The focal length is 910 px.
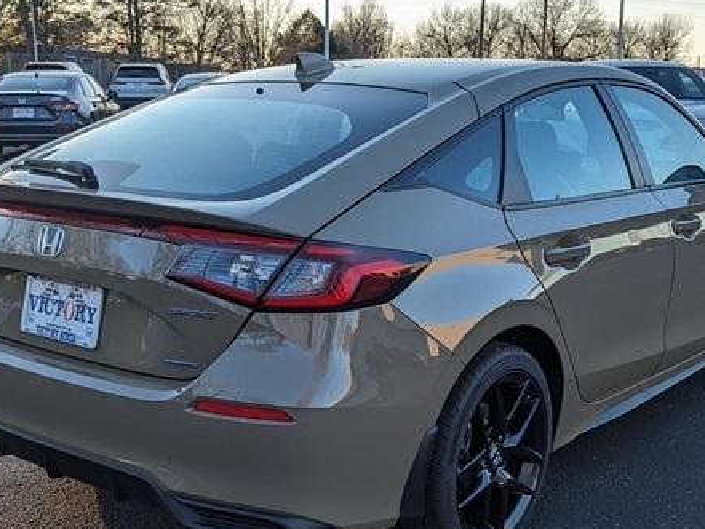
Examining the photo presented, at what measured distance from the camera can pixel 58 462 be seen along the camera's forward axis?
258 centimetres

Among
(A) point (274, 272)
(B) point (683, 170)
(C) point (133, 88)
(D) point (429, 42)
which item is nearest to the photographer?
(A) point (274, 272)

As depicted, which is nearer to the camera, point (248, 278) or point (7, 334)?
point (248, 278)

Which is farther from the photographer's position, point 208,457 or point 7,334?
point 7,334

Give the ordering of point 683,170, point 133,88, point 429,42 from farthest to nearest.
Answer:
point 429,42, point 133,88, point 683,170

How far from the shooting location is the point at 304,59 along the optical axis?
3.50 m

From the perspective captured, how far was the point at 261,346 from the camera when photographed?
2.29 meters

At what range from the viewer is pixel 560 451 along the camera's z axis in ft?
12.6

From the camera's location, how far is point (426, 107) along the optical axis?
2911mm

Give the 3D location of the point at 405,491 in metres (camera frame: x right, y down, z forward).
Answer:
(0.15, 0.64, 2.52)

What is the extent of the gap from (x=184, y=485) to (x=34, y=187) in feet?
3.25

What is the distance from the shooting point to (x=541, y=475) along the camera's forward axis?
3093 millimetres

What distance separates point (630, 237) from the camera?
11.2 feet

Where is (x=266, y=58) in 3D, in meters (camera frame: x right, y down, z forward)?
(-5.58, -13.32, 59.87)

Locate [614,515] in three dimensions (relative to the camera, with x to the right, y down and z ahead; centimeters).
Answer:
(95, 91, 326)

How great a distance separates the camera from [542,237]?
2.97 meters

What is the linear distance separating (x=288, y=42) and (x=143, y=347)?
59.5 meters

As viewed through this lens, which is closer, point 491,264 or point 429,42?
point 491,264

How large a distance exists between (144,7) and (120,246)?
56708 millimetres

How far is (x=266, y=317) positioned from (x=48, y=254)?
731 millimetres

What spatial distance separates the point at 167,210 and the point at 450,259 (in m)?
0.79

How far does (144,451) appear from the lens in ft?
7.86

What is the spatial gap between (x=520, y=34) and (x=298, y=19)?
24.6 m
